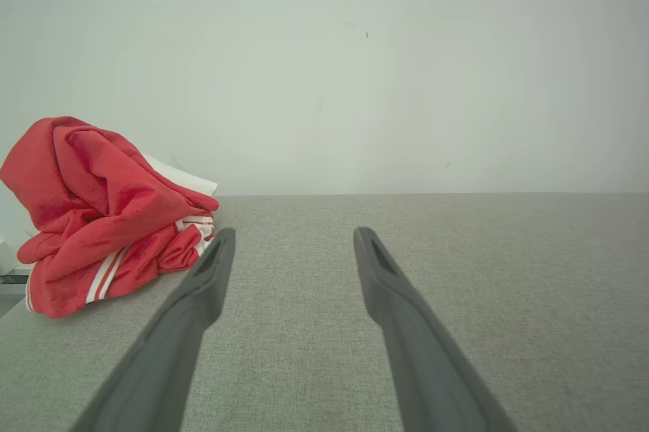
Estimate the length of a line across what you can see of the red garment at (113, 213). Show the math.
Real size ≈ 16.9 cm
Opposite edges: (95, 127), (130, 291)
Apparent size = √((130 - 95)² + (291 - 127)²) = 168 px
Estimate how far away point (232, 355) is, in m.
0.221
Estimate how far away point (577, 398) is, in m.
0.176
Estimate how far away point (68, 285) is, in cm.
25.2
